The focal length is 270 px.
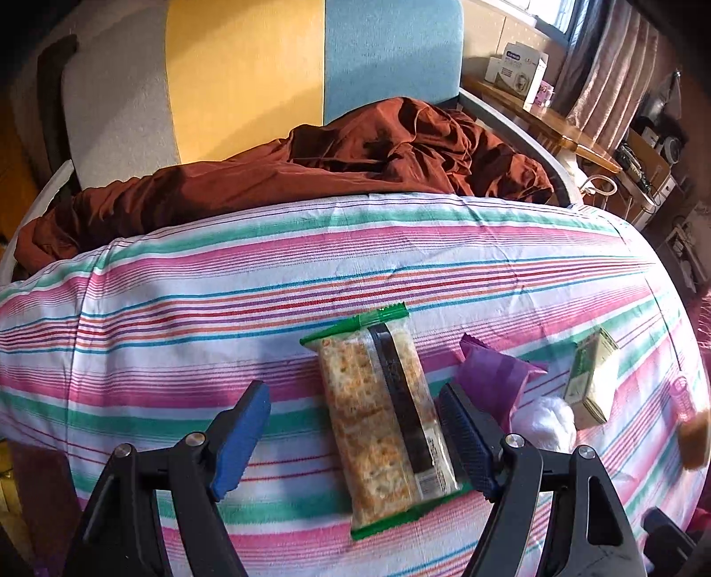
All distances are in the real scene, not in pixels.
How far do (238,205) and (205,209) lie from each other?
1.12 inches

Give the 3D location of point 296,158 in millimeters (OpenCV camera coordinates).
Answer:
(-68, -181, 285)

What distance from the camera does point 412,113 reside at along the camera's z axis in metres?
0.311

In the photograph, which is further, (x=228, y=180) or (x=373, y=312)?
(x=228, y=180)

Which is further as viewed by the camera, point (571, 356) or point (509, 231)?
point (509, 231)

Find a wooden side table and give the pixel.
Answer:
[547,120]

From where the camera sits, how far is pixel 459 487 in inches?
4.13

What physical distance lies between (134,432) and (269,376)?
0.315 feet

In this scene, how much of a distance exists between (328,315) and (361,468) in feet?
0.294

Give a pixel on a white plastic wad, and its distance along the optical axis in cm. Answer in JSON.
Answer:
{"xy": [545, 424], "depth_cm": 11.0}

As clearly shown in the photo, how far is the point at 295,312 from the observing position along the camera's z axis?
0.532 feet

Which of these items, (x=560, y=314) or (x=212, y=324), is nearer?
(x=212, y=324)

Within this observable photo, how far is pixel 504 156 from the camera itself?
0.371 meters

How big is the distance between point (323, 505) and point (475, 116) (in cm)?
80.3

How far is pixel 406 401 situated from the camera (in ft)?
0.401

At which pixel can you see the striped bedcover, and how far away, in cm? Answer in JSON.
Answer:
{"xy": [222, 275], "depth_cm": 16.9}

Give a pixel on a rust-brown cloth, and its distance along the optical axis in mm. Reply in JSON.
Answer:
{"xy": [311, 169], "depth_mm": 232}

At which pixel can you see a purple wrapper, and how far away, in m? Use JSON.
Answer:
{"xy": [493, 377], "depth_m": 0.125}

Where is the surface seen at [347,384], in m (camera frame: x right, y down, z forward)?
(-0.003, 0.036, 0.126)

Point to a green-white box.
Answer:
[591, 382]

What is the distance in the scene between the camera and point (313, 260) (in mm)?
182

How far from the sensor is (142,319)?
0.146m

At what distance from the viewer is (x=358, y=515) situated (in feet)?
0.322
